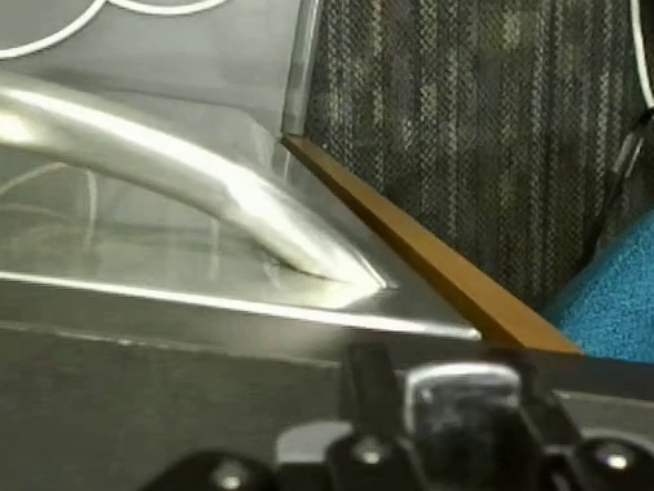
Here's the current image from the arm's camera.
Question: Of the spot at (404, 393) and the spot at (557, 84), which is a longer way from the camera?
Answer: That's the spot at (557, 84).

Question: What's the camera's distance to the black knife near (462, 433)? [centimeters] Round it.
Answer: It's roughly 16 cm from the lens.

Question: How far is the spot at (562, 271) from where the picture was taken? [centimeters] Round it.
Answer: Around 121 cm.

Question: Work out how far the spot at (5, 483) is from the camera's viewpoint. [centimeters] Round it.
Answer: Maybe 23 cm.

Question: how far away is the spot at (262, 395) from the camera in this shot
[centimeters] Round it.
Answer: About 24 cm from the camera.

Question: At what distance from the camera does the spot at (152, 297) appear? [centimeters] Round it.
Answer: Close to 26 cm.

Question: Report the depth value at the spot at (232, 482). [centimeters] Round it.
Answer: Roughly 11 cm from the viewpoint.

